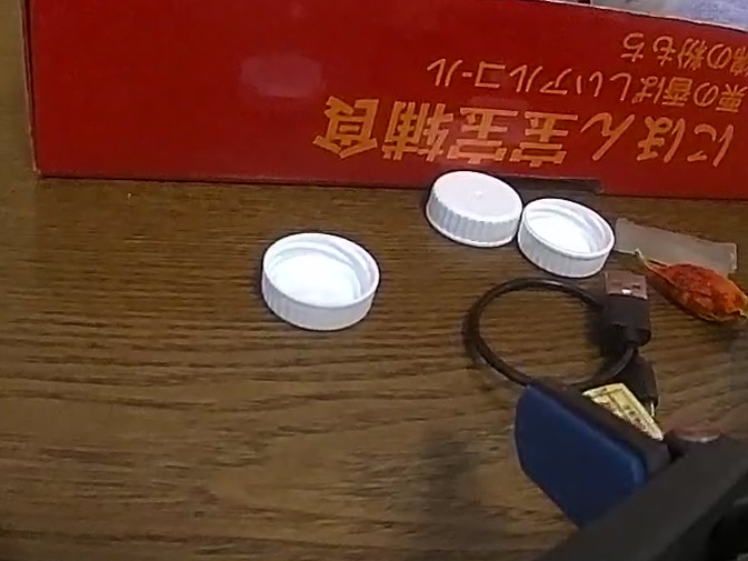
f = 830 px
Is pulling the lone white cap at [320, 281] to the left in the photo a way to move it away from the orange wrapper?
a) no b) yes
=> b) yes
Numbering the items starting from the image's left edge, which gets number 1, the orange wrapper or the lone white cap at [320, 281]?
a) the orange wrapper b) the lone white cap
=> b) the lone white cap
